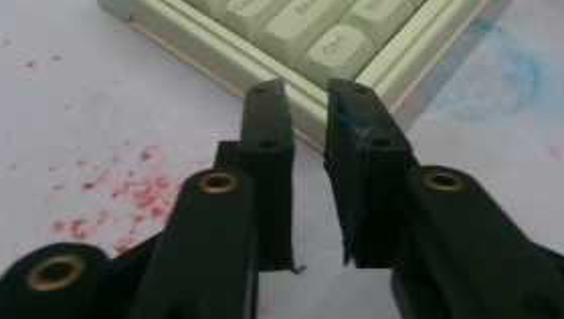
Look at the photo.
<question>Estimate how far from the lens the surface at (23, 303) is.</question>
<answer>57 millimetres</answer>
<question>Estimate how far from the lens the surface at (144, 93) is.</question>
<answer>182 millimetres</answer>
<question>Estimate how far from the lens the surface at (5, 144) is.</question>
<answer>180 millimetres</answer>
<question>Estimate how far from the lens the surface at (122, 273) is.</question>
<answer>70 millimetres</answer>
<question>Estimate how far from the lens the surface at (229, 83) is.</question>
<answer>171 millimetres</answer>
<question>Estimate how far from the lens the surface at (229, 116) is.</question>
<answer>171 millimetres</answer>
